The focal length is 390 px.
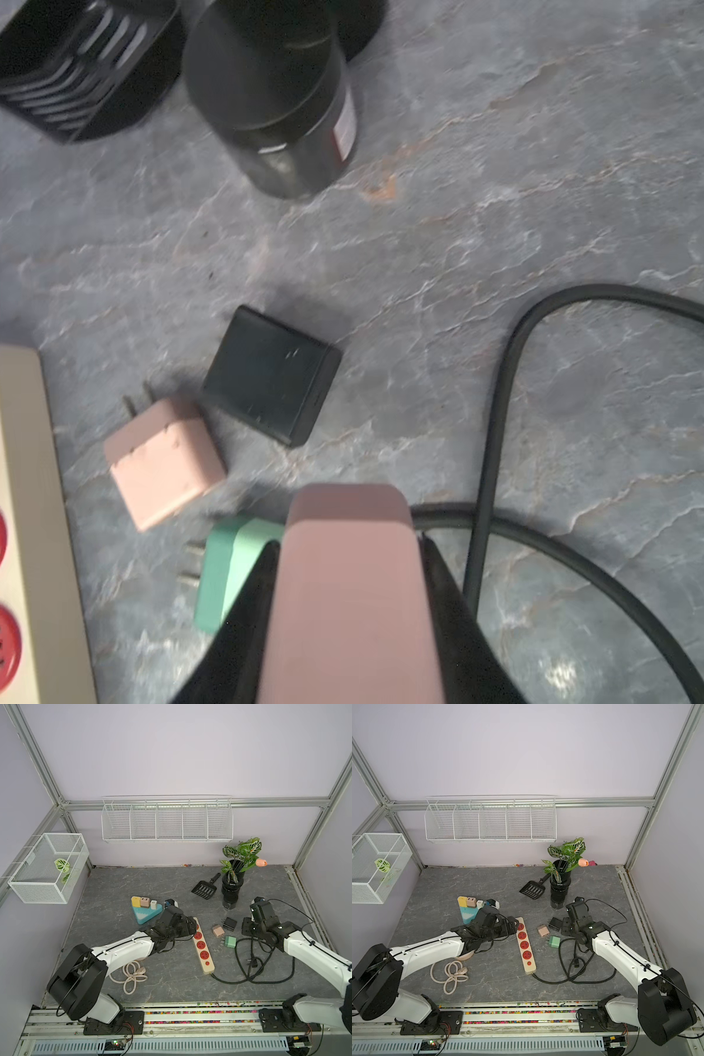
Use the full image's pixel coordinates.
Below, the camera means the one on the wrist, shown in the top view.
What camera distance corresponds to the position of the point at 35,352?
8.98 inches

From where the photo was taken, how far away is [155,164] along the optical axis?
0.238 metres

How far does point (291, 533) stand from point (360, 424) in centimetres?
12.0

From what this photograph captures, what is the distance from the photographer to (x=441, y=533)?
0.186 m

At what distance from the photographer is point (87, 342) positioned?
8.94 inches

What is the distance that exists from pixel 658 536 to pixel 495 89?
215 mm

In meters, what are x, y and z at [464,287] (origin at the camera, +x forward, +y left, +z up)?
(0.201, -0.057, 0.031)

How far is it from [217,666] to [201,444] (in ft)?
0.450

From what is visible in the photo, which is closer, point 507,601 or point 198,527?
point 507,601

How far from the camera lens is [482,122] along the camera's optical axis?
210 millimetres

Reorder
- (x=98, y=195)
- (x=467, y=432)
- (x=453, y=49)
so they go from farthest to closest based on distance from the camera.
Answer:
(x=98, y=195) → (x=453, y=49) → (x=467, y=432)

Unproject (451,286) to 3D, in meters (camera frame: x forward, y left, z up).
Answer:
(0.202, -0.050, 0.031)

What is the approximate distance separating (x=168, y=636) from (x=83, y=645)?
1.77 inches

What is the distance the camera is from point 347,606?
7.0 centimetres

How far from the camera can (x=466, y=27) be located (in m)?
0.218

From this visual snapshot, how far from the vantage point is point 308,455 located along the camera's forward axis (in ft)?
0.657

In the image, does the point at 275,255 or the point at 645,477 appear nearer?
the point at 645,477
